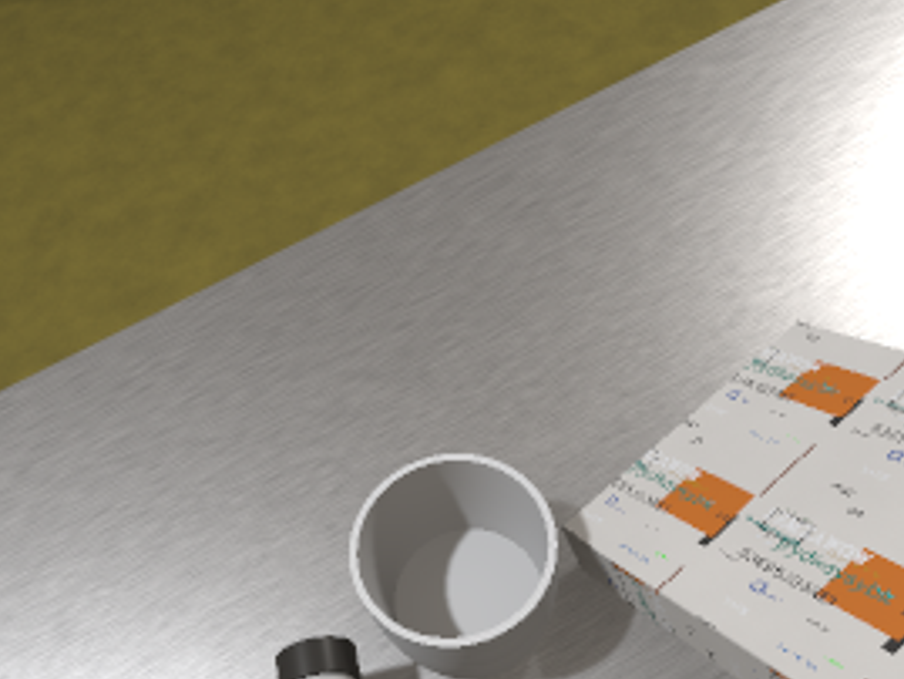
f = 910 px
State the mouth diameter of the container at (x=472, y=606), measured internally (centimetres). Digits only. 7
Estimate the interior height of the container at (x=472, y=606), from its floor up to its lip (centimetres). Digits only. 5
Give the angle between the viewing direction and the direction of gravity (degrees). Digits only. 38
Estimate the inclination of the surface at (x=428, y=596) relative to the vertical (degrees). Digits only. 90
